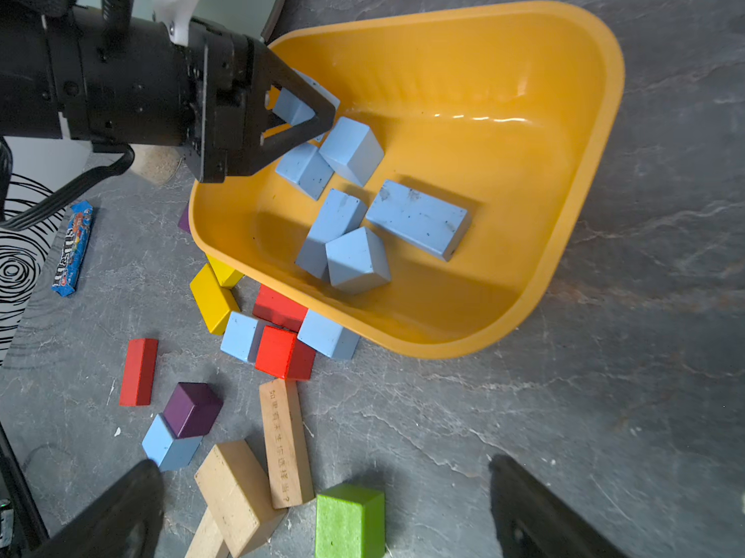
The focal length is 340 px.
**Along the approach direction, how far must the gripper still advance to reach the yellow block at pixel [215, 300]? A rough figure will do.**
around 196 millimeters

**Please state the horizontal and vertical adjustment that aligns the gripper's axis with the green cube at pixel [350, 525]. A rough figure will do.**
right 13 millimeters, down 98 millimeters

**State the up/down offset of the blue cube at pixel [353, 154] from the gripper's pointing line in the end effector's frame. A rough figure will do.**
up 57 millimeters

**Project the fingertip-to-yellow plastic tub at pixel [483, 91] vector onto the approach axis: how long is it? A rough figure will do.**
around 169 millimeters

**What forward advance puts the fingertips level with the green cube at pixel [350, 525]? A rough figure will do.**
around 43 millimeters

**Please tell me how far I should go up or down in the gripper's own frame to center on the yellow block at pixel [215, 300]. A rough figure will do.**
down 60 millimeters

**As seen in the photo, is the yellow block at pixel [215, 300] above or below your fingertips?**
above

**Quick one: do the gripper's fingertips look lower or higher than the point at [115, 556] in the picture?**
higher

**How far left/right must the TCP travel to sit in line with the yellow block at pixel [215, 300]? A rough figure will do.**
left 98 millimeters

